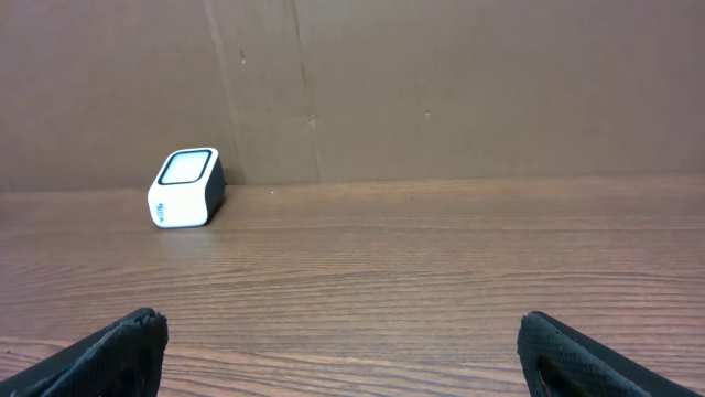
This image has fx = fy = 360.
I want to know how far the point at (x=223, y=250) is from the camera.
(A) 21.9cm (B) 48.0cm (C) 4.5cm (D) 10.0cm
B
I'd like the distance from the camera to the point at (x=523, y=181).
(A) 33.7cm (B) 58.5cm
B
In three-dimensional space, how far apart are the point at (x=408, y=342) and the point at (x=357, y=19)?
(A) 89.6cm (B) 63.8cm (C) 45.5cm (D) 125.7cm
C
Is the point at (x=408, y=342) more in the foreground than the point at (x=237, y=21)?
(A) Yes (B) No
A
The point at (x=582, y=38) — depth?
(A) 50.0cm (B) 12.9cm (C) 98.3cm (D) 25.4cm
A
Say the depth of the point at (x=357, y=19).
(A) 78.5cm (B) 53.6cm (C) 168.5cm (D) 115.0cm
B
